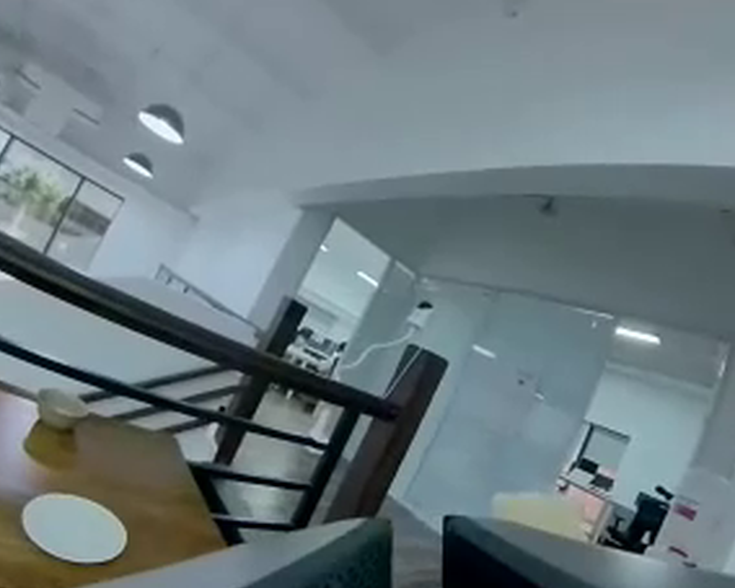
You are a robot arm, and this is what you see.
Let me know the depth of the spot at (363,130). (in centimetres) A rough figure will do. 308 centimetres
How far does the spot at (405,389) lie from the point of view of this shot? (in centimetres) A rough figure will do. 167 centimetres
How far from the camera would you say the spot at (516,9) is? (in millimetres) 2405 millimetres
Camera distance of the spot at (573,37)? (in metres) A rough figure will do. 1.91 metres
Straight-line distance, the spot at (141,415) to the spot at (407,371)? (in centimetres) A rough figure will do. 186 centimetres
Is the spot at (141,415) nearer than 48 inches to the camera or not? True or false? false
